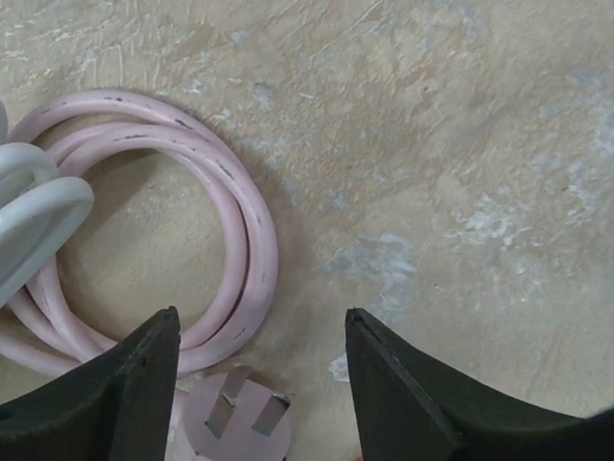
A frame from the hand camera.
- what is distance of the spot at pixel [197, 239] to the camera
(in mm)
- Maybe 172 millimetres.
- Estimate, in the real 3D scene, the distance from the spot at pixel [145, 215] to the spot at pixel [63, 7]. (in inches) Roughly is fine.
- It comes to 3 inches.
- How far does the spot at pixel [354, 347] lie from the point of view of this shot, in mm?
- Approximately 144 millimetres.
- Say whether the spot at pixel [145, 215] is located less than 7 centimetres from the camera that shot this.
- no
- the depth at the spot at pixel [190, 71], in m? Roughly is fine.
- Roughly 0.16 metres from the viewpoint.
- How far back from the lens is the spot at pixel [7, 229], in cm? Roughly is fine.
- The camera is 13 centimetres from the spot at pixel [7, 229].
